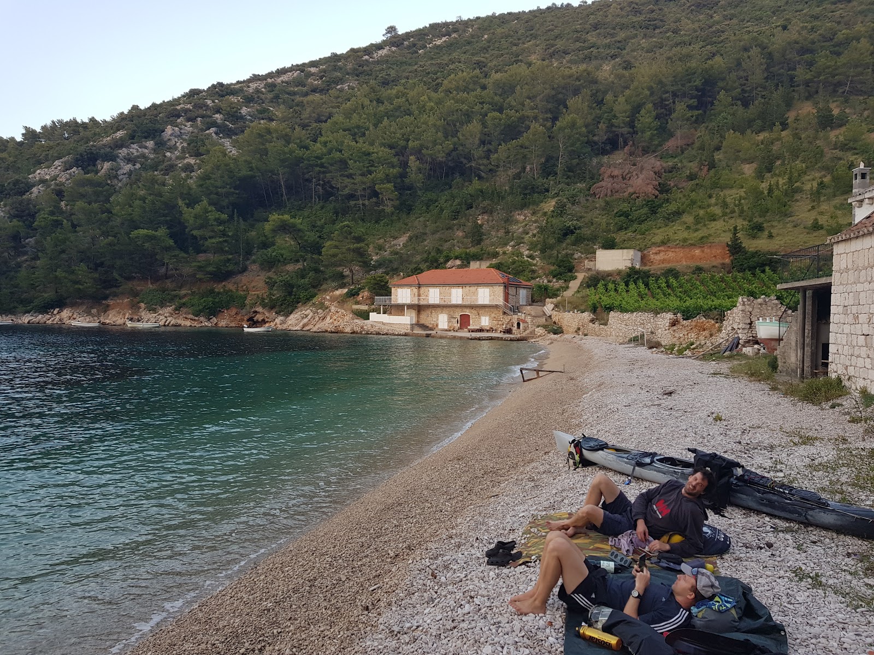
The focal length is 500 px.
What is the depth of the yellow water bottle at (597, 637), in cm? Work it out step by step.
Opposite edges: (577, 629), (622, 646)
Real size ≈ 37.4 cm
Size in pixels = sqrt((622 - 577)^2 + (646 - 629)^2) = 48 px
Distance = focal length * real size / size in pixels = 500 * 37.4 / 48 = 389.6 cm
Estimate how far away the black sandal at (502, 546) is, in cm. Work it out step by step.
Opposite edges: (486, 550), (516, 543)
Real size ≈ 37.1 cm
Size in pixels = sqrt((516 - 486)^2 + (550 - 543)^2) = 31 px
Distance = focal length * real size / size in pixels = 500 * 37.1 / 31 = 598.4 cm
